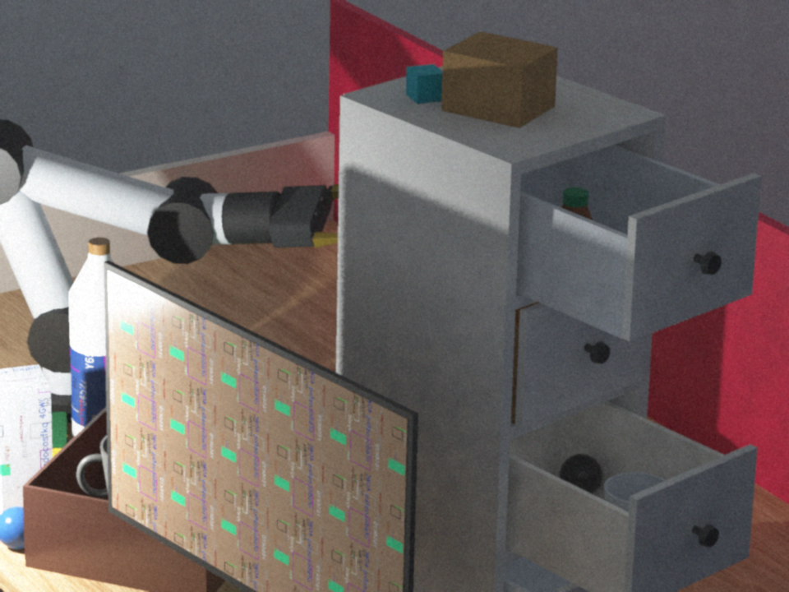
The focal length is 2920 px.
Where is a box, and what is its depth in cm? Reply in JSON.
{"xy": [499, 79], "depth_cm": 342.0}
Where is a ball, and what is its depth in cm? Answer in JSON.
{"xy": [12, 528], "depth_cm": 386.8}
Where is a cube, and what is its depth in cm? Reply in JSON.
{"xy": [424, 83], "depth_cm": 349.0}
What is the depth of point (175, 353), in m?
3.550
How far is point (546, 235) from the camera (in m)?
3.347
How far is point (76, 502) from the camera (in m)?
3.789
